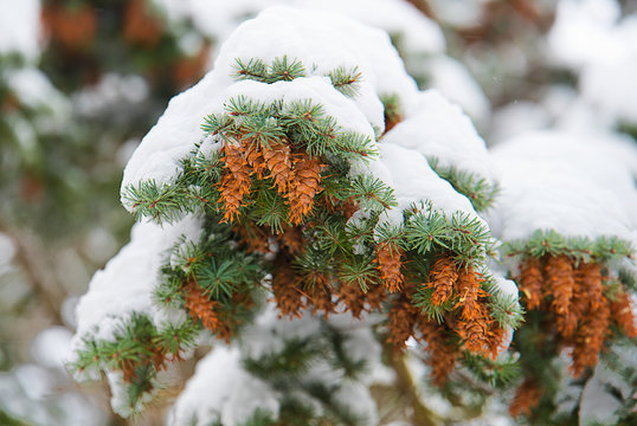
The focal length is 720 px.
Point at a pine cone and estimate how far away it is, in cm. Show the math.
Position in the image: (591, 337)
Endpoints: (576, 376), (605, 297)
Size in pixels = sqrt((605 - 576)^2 + (376 - 297)^2) = 84 px
Actual size ≈ 6.0 cm
Distance from the camera = focal length * actual size / size in pixels = 720 * 6.0 / 84 = 51.4 cm
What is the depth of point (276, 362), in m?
0.604
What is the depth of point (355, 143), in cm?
42.3
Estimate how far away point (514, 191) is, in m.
0.553
